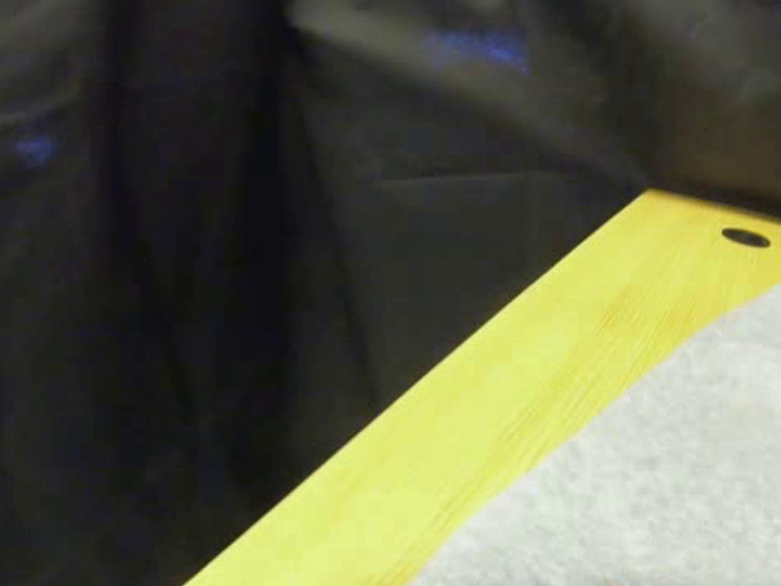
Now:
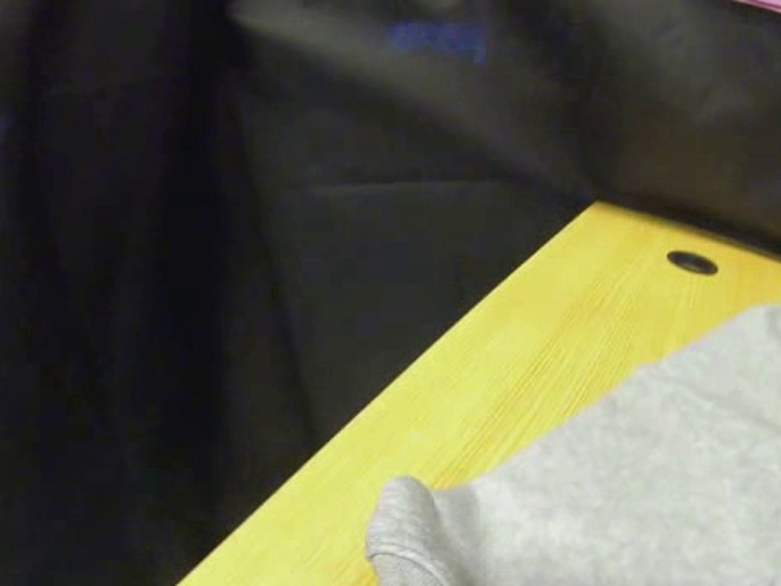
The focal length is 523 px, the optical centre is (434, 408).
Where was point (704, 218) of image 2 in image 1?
[752, 199]
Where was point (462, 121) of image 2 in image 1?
[516, 114]
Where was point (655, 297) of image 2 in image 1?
[712, 268]
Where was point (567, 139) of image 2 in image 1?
[615, 129]
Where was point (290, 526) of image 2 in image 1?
[379, 454]
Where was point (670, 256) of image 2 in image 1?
[724, 232]
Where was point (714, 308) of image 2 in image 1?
[770, 274]
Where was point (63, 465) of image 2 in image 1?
[137, 438]
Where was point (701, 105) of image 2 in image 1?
[737, 89]
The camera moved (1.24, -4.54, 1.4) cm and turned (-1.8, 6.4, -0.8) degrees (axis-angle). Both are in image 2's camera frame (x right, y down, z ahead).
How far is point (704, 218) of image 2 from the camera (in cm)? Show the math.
Same point in image 1: (752, 199)
Lens distortion: too large to triangulate
Depth ~ 51.9 cm
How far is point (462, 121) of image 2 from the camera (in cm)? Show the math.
Same point in image 1: (516, 114)
Lens distortion: too large to triangulate
Depth ~ 50.7 cm
